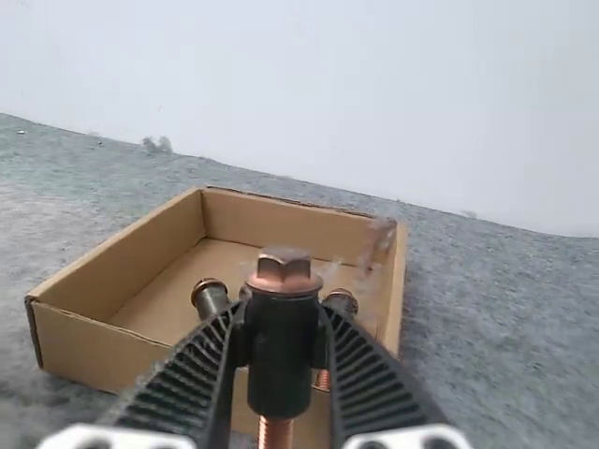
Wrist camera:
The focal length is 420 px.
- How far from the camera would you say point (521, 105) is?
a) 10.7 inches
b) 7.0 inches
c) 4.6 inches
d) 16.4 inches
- d) 16.4 inches
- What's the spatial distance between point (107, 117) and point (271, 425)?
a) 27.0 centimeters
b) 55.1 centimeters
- b) 55.1 centimeters
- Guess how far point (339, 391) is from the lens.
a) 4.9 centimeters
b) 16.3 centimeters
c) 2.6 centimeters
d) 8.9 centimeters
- d) 8.9 centimeters
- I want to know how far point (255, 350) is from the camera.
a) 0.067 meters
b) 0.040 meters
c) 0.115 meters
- c) 0.115 meters
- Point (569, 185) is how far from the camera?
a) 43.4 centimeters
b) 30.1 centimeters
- a) 43.4 centimeters
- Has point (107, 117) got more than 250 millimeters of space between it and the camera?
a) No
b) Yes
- b) Yes
